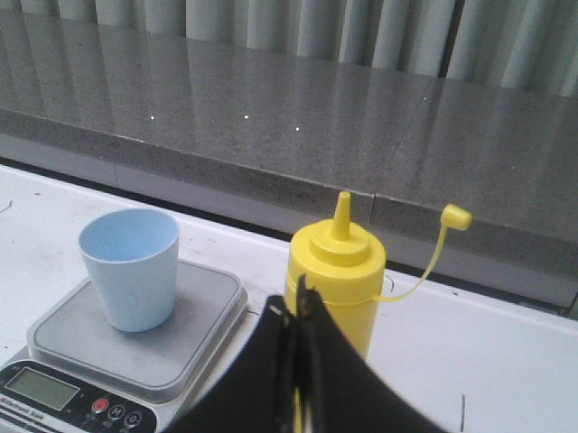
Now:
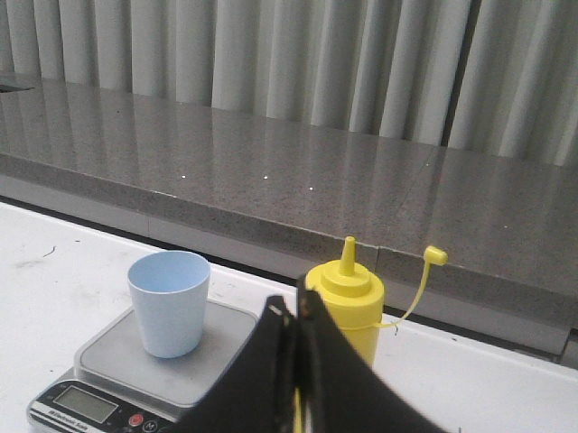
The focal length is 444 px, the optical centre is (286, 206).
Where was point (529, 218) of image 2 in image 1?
[538, 157]
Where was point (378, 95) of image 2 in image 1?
[371, 20]
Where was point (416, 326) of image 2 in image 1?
[414, 279]
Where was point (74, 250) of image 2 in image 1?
[33, 204]
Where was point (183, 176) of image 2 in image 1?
[152, 117]
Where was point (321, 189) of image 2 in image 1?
[308, 130]
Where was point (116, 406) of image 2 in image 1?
[78, 389]
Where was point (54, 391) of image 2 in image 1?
[5, 375]
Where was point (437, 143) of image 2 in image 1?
[435, 74]
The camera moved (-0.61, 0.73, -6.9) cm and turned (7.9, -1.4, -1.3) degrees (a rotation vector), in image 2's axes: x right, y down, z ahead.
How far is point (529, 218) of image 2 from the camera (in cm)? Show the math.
Same point in image 1: (538, 157)
Lens distortion: small
With the camera's turn undone = (538, 157) rotated by (-7.9, 1.4, 1.3) degrees = (552, 224)
Shift in x = 552 - 529 = 23 px
Pixels from centre = 552 - 286 = 266 px
Depth = (focal length × move right - pixels from centre × move ahead) / shift = (444 × (-0.61) - 266 × (-6.9)) / 23 = (-270.84 - (-1835.4)) / 23 = 1564.56 / 23 = 68.0 cm
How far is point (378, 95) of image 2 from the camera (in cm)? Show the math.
Same point in image 1: (371, 20)
Lens distortion: small
With the camera's turn undone = (371, 20) rotated by (-7.9, 1.4, 1.3) degrees = (382, 90)
Shift in y = 90 - 95 = -5 px, too small to triangulate
Depth ≈ 116.3 cm
